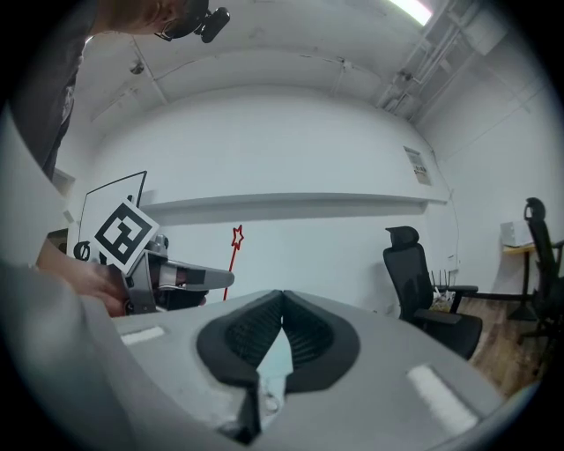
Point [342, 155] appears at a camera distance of 108.9 centimeters.
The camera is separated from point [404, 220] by 120.0 centimeters.
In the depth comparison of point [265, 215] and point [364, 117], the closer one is point [265, 215].
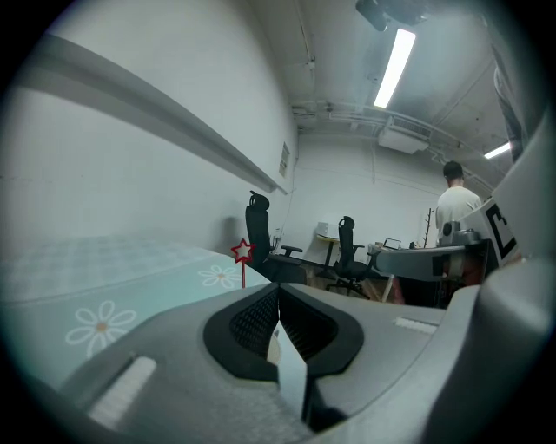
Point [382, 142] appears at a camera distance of 210.4 centimeters.
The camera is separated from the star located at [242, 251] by 22.7 centimeters.
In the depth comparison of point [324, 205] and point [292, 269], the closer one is point [292, 269].
